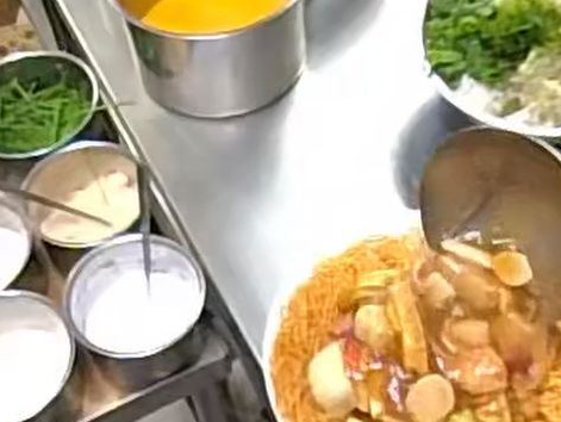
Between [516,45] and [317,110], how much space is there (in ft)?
0.70

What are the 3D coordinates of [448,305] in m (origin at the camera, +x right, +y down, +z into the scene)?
(0.121, 0.068, 0.685)

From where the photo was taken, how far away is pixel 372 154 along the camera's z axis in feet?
2.90

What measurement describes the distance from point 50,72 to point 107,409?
14.63 inches

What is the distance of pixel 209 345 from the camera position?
866 mm

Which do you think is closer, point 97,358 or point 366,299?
point 366,299

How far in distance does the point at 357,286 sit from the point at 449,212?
9.5 cm

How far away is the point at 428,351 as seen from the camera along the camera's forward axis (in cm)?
66.2

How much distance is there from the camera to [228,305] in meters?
0.81

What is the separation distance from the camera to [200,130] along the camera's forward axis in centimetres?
93.2

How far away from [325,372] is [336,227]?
20.6 centimetres

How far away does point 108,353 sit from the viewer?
2.674 feet

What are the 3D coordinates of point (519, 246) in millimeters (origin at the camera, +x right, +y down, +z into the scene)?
(170, 25, 677)

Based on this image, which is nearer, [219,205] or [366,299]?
[366,299]

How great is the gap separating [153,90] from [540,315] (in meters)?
0.43

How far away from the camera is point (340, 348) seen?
0.70 m

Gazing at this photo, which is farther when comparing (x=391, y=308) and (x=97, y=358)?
(x=97, y=358)

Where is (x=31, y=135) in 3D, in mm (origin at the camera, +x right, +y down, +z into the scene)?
(-257, -78, 967)

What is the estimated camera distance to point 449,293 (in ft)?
2.25

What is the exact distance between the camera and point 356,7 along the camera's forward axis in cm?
101.4

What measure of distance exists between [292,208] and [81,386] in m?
0.25
